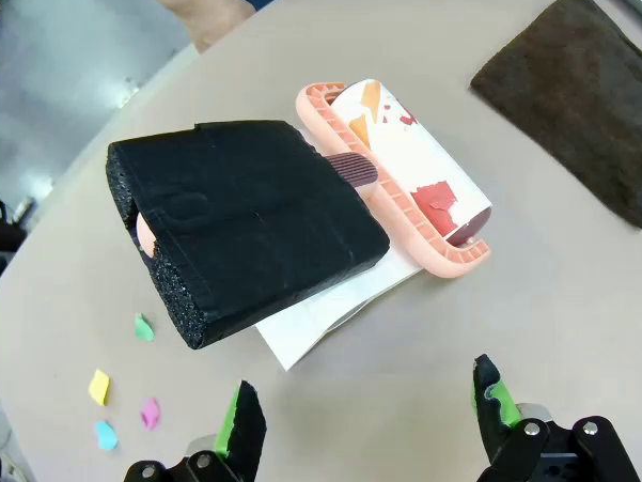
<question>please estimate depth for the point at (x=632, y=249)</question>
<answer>0.209 m, roughly.</answer>
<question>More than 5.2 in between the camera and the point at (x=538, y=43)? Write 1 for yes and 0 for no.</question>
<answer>1</answer>
